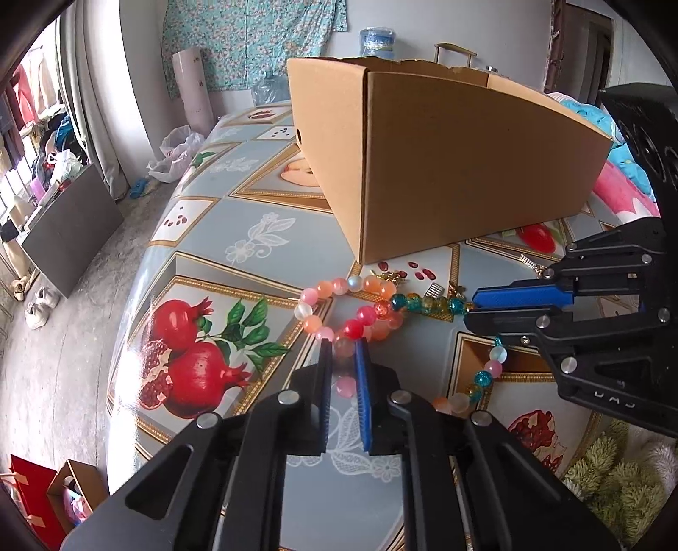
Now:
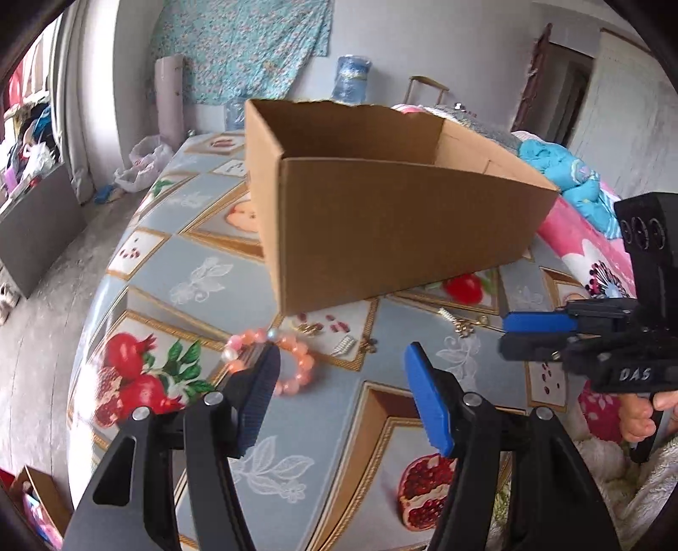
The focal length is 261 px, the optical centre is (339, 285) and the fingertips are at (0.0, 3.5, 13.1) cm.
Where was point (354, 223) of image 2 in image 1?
[440, 152]
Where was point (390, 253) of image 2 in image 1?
[472, 191]
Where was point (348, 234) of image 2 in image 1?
[434, 165]
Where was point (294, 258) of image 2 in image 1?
[378, 192]
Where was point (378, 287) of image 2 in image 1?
[458, 233]
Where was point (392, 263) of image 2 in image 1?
[473, 204]
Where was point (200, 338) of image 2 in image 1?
[266, 296]
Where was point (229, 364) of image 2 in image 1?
[303, 321]
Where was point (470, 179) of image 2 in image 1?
[540, 112]
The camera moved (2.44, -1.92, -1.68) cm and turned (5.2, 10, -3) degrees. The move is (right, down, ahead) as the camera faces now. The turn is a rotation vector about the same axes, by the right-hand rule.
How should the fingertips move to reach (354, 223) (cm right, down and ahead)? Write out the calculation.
Match in image 1: (440, 152)
Lens distortion: too large to triangulate
Depth by eye: about 13.5 cm
Right of the camera = (x - centre x) * depth / focal length = (354 - 339) * 13.5 / 261 = 0.8 cm
Down from the camera = (y - centre y) * depth / focal length = (223 - 285) * 13.5 / 261 = -3.2 cm
From the fingertips = (right, down, depth) - fingertips = (0.8, -3.2, 13.5) - (0.0, 3.5, 13.1) = (0.8, -6.7, 0.4) cm
Is that point where the fingertips would close? no
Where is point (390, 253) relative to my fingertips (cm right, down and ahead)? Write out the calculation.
Match in image 1: (472, 191)
Lens distortion: too large to triangulate
Depth by eye: about 16.7 cm
Right of the camera = (x - centre x) * depth / focal length = (390 - 339) * 16.7 / 261 = 3.3 cm
Down from the camera = (y - centre y) * depth / focal length = (253 - 285) * 16.7 / 261 = -2.0 cm
From the fingertips = (right, down, depth) - fingertips = (3.3, -2.0, 16.7) - (0.0, 3.5, 13.1) = (3.3, -5.5, 3.6) cm
Is that point where the fingertips would close? no
